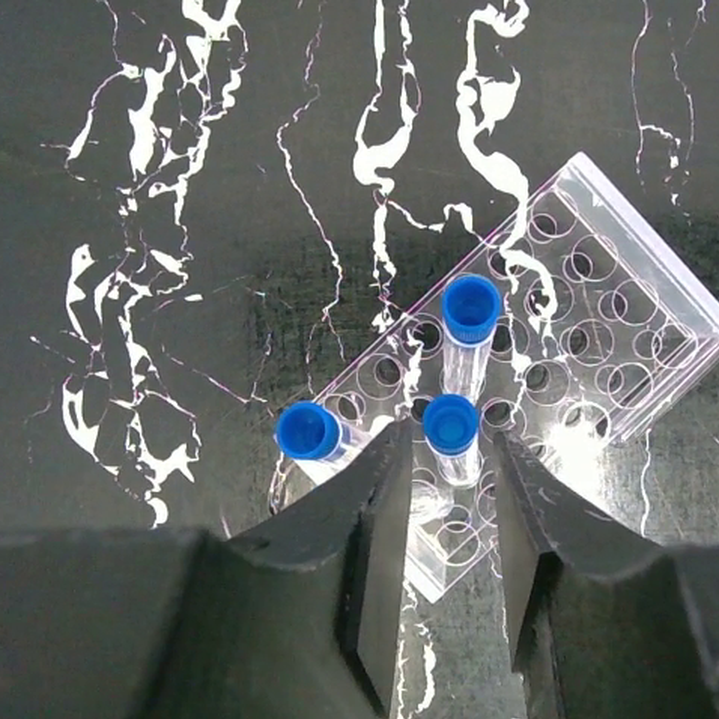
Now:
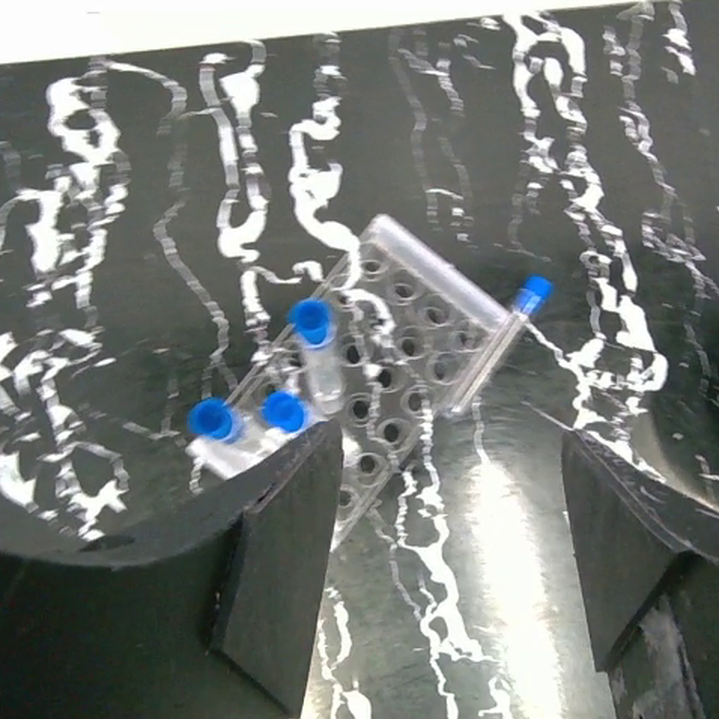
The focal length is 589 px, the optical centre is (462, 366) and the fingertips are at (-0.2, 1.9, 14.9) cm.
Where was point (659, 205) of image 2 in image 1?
out of view
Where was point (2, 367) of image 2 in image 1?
[76, 286]
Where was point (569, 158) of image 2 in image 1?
out of view
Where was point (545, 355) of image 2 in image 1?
out of view
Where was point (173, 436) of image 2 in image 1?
[259, 404]
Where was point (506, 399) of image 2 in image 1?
[691, 430]
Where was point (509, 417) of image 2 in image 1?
[691, 456]
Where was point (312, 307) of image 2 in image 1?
[471, 290]
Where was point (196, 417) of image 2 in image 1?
[283, 423]
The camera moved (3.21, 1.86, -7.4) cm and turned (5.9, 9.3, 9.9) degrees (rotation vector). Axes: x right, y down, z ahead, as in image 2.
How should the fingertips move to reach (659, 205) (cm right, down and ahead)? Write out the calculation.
In image 1: out of view, so can't triangulate
Depth by eye ≈ 32.4 cm
Right of the camera = (x − centre x) × depth / focal length = (659 − 462) × 32.4 / 589 = 10.8 cm
Down from the camera = (y − centre y) × depth / focal length = (205 − 366) × 32.4 / 589 = -8.9 cm
Offset = (right, down, depth) − fingertips = (10.8, -8.9, 32.4) − (-0.2, 1.9, 14.9) = (11.0, -10.8, 17.5) cm
Would the fingertips close on that exact spot? no
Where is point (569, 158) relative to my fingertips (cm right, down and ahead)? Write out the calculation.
In image 1: out of view, so can't triangulate
Depth by eye ≈ 31.7 cm
Right of the camera = (x − centre x) × depth / focal length = (569 − 462) × 31.7 / 589 = 5.8 cm
Down from the camera = (y − centre y) × depth / focal length = (158 − 366) × 31.7 / 589 = -11.2 cm
Offset = (right, down, depth) − fingertips = (5.8, -11.2, 31.7) − (-0.2, 1.9, 14.9) = (6.0, -13.1, 16.8) cm
Would the fingertips close on that exact spot? no
